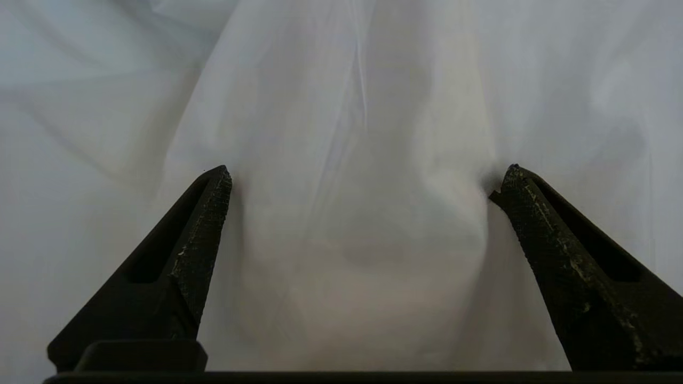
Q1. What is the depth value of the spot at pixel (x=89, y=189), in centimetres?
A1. approximately 15.0 cm

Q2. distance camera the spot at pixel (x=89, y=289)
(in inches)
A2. approximately 5.1 in

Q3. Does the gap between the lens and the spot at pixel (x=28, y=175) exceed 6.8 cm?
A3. yes

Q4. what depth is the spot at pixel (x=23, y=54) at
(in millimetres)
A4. approximately 186 mm

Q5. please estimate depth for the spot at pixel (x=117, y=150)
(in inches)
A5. approximately 6.5 in

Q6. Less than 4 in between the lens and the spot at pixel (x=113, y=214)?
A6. no

